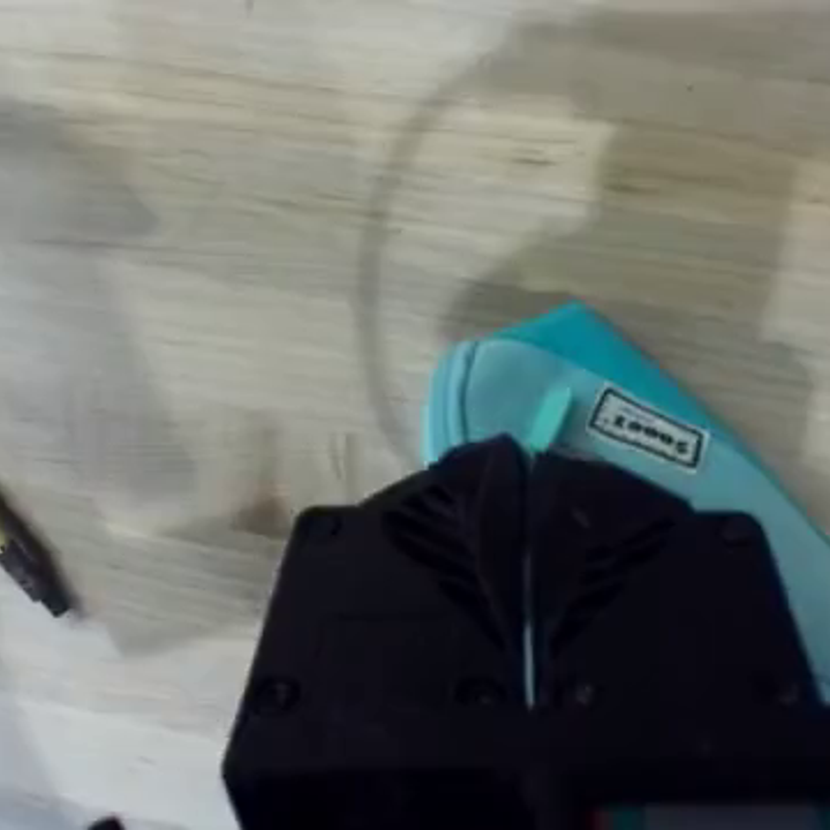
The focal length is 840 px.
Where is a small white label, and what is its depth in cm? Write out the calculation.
Location: (628, 423)
Opposite edges: (596, 406), (700, 455)
Size in the image = sqrt((700 - 596)^2 + (455 - 406)^2) = 115 px
Real size ≈ 3.3 cm
Distance from the camera = focal length * real size / size in the image = 840 * 3.3 / 115 = 24.1 cm
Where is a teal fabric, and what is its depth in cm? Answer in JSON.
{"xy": [561, 356], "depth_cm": 24.7}
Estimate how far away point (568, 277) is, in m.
0.274
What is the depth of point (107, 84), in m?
0.275
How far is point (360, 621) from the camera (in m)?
0.140
